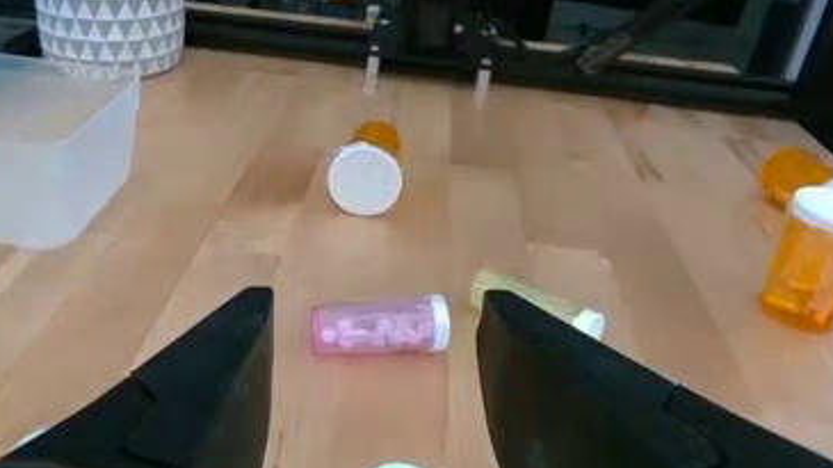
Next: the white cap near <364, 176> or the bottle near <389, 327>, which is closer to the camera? Should be the bottle.
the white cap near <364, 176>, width Around 0.046 m across.
